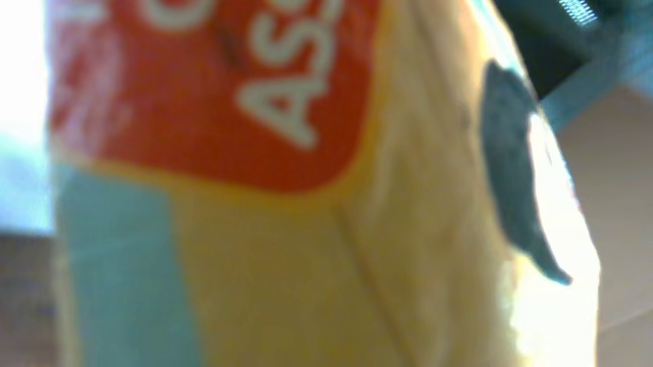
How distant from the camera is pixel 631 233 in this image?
95.8 centimetres

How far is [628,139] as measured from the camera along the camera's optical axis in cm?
93.5

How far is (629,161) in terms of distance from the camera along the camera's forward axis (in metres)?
0.95

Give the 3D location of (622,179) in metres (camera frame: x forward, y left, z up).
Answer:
(0.960, -0.861, 0.013)

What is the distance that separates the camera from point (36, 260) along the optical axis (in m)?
0.38

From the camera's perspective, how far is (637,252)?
0.95m

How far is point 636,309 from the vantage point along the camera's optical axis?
3.075 ft

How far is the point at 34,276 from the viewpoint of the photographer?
365mm

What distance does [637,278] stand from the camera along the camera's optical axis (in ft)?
3.10

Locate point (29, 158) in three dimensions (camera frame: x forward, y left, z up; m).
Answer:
(0.330, 0.302, 0.026)

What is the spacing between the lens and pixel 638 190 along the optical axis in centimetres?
95.0
